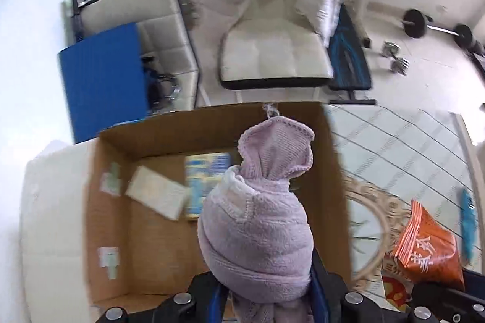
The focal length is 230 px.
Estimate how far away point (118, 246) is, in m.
0.31
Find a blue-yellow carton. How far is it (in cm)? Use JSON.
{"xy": [207, 180], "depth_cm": 31.3}
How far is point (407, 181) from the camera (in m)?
0.37
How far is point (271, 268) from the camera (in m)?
0.08
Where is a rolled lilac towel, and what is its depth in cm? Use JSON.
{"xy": [261, 237], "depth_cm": 7.8}
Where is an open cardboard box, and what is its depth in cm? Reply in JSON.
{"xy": [143, 237], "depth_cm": 33.5}
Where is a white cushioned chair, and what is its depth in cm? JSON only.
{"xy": [275, 23], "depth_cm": 82.1}
